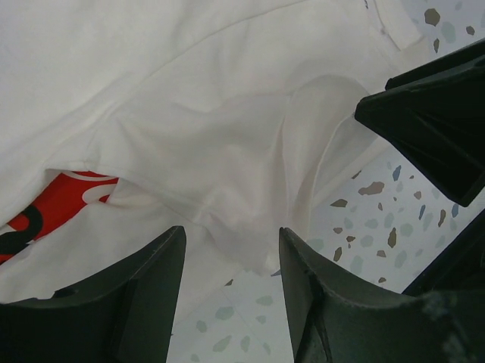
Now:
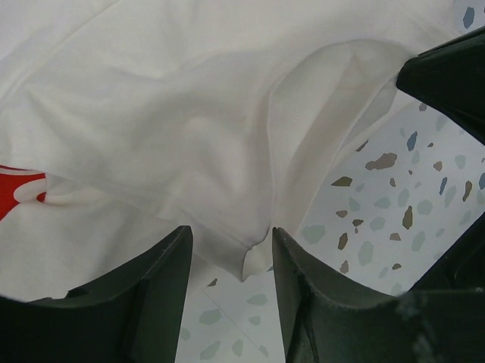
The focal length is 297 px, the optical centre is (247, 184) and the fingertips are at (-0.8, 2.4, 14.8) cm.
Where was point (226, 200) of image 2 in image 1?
[249, 211]
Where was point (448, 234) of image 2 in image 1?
[425, 255]
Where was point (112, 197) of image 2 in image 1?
[161, 202]
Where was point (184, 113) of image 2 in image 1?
[223, 140]
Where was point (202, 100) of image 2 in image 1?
[238, 130]
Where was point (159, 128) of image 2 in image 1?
[204, 150]
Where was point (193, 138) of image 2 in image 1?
[228, 160]
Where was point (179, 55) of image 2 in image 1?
[222, 96]
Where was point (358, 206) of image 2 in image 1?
[352, 225]
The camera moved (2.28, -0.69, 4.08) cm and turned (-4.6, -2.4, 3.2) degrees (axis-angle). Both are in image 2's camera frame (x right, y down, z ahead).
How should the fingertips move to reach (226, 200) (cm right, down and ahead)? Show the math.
In image 1: (249, 211)
Lens distortion: small
Without the rotation = (249, 211) rotated by (4.6, 2.4, -3.2) degrees = (262, 187)
Shift in x = 262 - 226 = 36 px
Pixels from centre = 262 - 247 = 15 px
Depth = (focal length * move right - pixels from centre * move ahead) / shift = (297 * 2.28 - 15 * 4.08) / 36 = (677.16 - 61.2) / 36 = 615.96 / 36 = 17.1 cm
Right of the camera = (x - centre x) * depth / focal length = (226 - 247) * 17.1 / 297 = -1.2 cm
Down from the camera = (y - centre y) * depth / focal length = (200 - 184) * 17.1 / 297 = 0.9 cm
Offset = (right, down, depth) - fingertips = (-1.2, 0.9, 17.1) - (-0.8, 2.4, 14.8) = (-0.4, -1.5, 2.3) cm
Would the fingertips close on that exact spot? no
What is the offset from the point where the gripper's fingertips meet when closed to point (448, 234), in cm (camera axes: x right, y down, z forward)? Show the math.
In image 1: (425, 255)
Lens distortion: small
Without the rotation = (425, 255) rotated by (4.6, 2.4, -3.2) degrees = (443, 221)
Shift in y = 221 - 234 = -13 px
Pixels from centre = 221 - 184 = 37 px
Depth = (focal length * move down - pixels from centre * move ahead) / shift = (297 * (-0.69) - 37 * 4.08) / (-13) = (-204.93 - 150.96) / (-13) = -355.89 / (-13) = 27.4 cm
Right of the camera ~ 18.8 cm
Down from the camera ~ 4.8 cm
Offset = (right, down, depth) - fingertips = (18.8, 4.8, 27.4) - (-0.8, 2.4, 14.8) = (19.6, 2.4, 12.6) cm
Would the fingertips close on that exact spot? no
